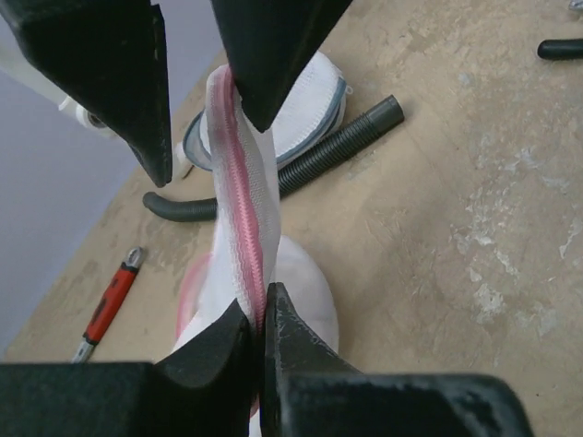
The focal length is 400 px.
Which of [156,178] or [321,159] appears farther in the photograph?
[321,159]

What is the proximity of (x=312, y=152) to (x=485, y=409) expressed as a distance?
0.345 m

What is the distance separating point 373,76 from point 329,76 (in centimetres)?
6.1

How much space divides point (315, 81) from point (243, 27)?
0.280 meters

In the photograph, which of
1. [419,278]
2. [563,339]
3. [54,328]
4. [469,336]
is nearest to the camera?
[563,339]

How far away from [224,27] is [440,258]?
0.693 ft

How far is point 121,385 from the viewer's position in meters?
0.033

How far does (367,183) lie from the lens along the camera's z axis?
34.5 cm

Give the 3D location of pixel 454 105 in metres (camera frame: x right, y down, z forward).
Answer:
(0.133, -0.092, 0.325)

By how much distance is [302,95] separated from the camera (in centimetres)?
39.4

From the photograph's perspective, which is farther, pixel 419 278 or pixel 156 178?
pixel 419 278

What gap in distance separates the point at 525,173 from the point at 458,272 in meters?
0.080

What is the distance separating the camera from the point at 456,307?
0.825 feet

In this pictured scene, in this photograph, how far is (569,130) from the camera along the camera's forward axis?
0.849ft

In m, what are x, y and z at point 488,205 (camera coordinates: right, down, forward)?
(0.133, -0.009, 0.269)

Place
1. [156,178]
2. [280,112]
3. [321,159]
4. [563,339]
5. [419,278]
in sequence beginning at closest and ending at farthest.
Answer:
[156,178] < [563,339] < [419,278] < [321,159] < [280,112]

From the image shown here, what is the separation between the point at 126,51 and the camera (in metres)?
0.077

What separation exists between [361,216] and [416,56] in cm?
17.2

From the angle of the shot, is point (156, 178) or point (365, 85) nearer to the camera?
point (156, 178)

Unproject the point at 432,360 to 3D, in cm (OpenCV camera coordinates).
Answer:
(8.7, 8.8, 24.5)

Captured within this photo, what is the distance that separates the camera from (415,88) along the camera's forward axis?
14.25 inches

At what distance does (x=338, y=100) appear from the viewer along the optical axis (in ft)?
1.165

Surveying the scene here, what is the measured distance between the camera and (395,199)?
31.9 cm
